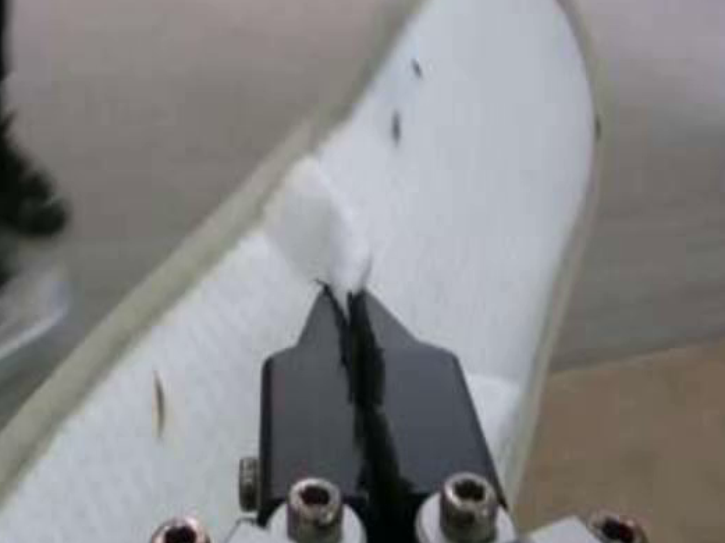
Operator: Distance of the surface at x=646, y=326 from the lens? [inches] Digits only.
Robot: 42.1
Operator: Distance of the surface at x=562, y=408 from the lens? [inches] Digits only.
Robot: 35.2
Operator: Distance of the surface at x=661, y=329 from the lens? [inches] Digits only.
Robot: 42.0
